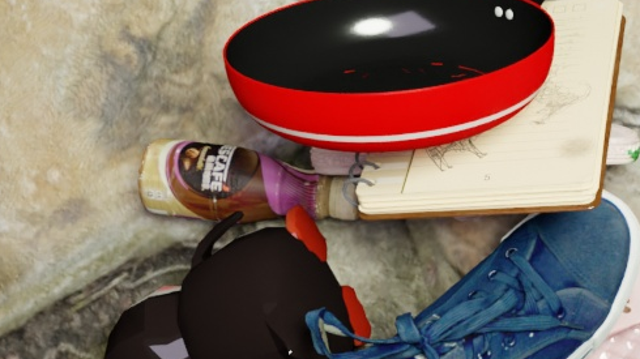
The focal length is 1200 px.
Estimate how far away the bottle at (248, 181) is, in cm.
91.4
